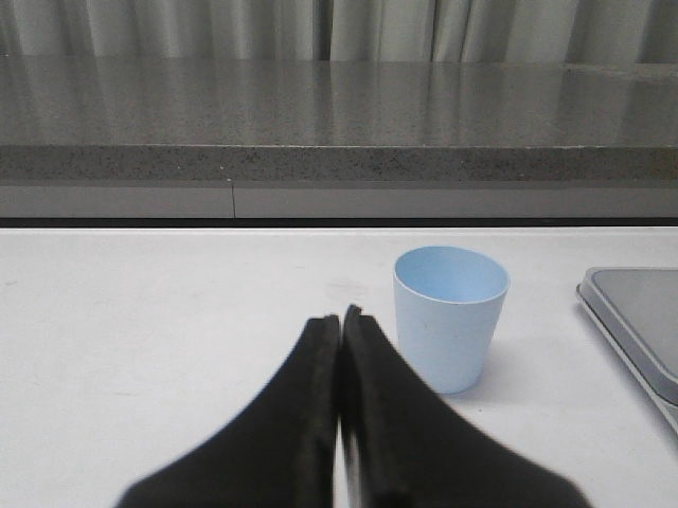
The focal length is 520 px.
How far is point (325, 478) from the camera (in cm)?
7.3
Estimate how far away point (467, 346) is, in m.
0.333
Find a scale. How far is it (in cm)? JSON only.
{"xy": [636, 319], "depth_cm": 37.7}
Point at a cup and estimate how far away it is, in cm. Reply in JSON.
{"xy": [449, 314], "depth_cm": 31.8}
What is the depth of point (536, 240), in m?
0.564
